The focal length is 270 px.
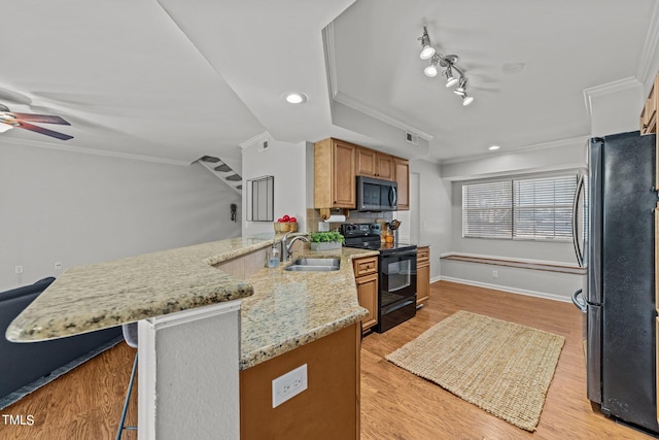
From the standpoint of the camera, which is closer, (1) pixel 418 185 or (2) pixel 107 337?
(2) pixel 107 337

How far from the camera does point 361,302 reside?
278 cm

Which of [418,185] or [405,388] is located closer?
[405,388]

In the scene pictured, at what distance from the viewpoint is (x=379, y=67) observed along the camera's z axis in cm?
213

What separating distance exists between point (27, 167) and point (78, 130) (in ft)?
4.83

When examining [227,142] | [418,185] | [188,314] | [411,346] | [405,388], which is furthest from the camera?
[418,185]

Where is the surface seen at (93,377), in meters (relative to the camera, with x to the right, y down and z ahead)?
(-1.95, 1.30, 2.19)

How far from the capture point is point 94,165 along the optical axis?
4699 mm

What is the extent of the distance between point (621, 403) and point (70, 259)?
683 cm

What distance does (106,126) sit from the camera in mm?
3467

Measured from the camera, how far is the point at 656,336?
1.49 m

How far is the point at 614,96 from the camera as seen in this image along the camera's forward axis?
2404mm

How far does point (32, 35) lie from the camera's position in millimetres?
1692

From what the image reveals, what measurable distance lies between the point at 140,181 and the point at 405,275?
5220 mm

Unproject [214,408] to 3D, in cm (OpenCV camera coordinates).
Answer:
(-26, 42, 59)

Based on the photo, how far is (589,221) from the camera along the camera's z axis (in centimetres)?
175

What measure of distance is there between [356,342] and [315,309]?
8.3 inches

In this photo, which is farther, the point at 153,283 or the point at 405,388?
the point at 405,388

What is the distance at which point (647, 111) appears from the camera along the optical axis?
1.73 meters

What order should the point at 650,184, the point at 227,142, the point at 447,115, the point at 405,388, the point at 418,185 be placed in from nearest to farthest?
1. the point at 650,184
2. the point at 405,388
3. the point at 447,115
4. the point at 227,142
5. the point at 418,185

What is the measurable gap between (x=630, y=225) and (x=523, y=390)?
1.36 m

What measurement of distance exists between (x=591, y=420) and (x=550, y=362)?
72 centimetres

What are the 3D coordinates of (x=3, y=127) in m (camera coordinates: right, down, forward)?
(-3.32, -0.95, 2.71)
